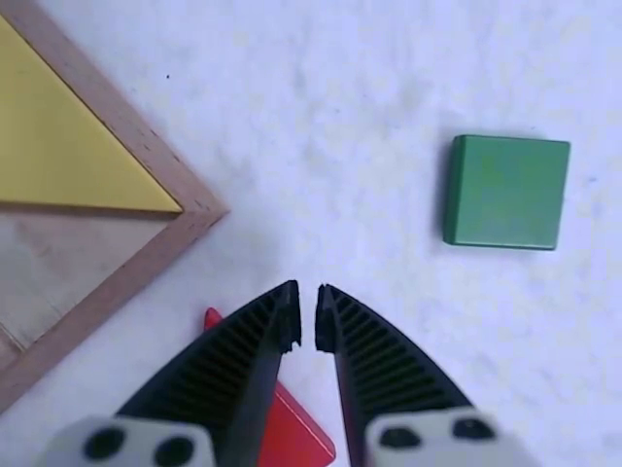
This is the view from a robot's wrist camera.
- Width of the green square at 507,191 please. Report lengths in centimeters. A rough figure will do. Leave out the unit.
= 4
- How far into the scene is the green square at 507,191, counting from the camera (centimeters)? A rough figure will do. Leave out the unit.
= 14
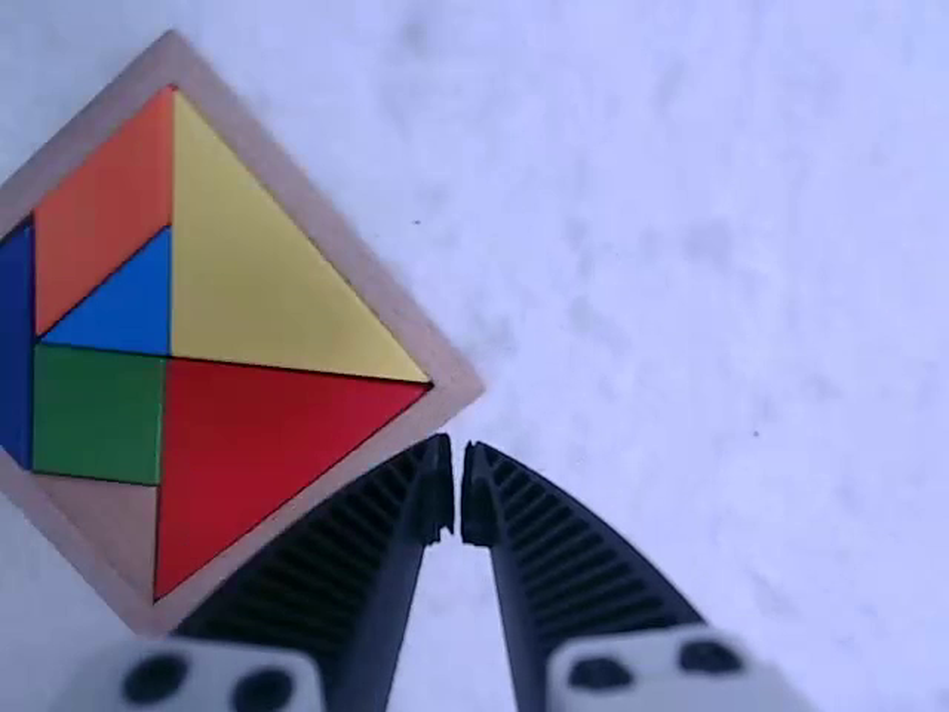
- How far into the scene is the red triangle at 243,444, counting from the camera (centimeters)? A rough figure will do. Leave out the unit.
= 18
